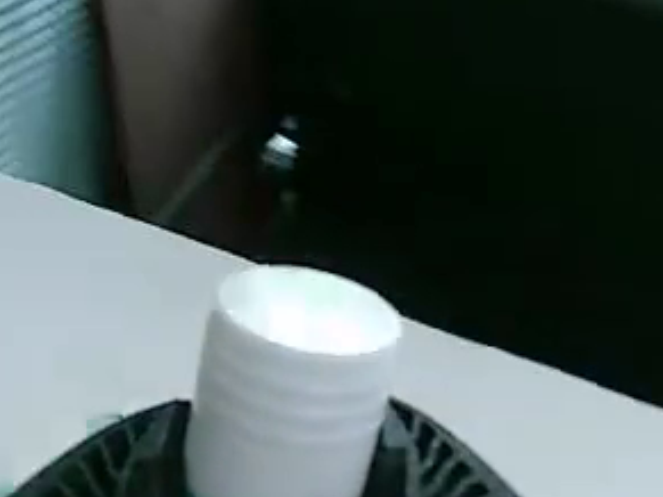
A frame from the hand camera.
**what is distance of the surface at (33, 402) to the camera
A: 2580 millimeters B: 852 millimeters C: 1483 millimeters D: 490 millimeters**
D: 490 millimeters

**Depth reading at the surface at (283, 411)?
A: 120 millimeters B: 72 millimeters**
A: 120 millimeters

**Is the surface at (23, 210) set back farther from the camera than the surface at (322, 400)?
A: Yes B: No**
A: Yes

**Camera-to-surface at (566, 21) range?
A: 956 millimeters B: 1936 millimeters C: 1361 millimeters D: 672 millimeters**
D: 672 millimeters

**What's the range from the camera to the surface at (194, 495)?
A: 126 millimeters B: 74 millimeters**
A: 126 millimeters

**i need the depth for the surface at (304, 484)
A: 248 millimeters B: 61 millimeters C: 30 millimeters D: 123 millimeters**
D: 123 millimeters

